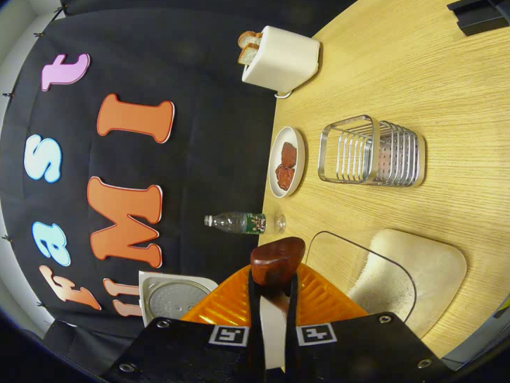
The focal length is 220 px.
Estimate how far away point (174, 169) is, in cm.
74.7
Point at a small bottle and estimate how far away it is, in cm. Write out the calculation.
Position in the image: (238, 222)
Endpoints: (204, 220), (284, 225)
Size in pixels = √((284 - 204)² + (225 - 220)²) = 80 px
Actual size ≈ 21.7 cm
Distance from the camera = focal length · actual size / size in pixels = 220 · 21.7 / 80 = 59.7 cm
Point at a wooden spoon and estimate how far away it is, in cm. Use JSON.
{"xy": [277, 261], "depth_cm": 10.4}
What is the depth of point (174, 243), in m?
0.74
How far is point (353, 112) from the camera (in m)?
0.39
